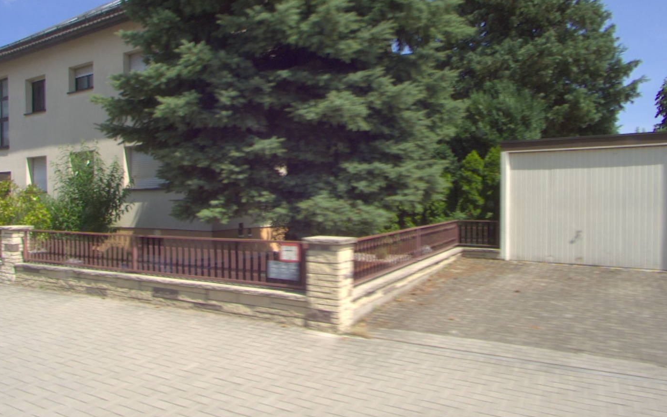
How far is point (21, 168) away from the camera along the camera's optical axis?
16899 millimetres

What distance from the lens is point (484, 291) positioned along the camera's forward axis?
7.18 meters

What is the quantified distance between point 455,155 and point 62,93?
13.0 metres

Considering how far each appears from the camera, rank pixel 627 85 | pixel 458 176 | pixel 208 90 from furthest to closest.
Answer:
pixel 627 85, pixel 458 176, pixel 208 90

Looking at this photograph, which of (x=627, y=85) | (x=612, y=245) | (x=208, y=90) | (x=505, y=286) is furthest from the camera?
(x=627, y=85)

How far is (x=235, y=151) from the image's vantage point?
634 centimetres

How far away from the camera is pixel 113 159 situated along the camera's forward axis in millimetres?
14135

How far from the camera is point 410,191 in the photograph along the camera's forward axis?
23.7 feet

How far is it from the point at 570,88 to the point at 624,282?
8044 millimetres

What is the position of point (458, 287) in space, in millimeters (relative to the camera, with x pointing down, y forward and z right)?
(1176, 7458, 1913)

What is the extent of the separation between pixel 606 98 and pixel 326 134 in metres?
10.8

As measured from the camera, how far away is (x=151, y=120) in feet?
25.2

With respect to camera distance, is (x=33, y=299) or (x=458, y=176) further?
(x=458, y=176)

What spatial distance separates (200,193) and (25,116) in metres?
13.8

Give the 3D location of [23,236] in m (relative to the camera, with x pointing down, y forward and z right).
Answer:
(0.48, 8.11, -5.56)

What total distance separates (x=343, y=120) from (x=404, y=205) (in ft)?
6.17

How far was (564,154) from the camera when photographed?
9402 mm

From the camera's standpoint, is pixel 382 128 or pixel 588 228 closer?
pixel 382 128

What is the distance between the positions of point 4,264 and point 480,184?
10478 millimetres

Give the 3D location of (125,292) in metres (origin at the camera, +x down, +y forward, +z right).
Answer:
(1.17, 6.62, -3.01)

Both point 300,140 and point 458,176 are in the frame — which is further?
point 458,176

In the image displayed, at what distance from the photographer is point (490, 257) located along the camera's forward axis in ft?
32.8

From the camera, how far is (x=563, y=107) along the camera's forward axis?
13.3 metres
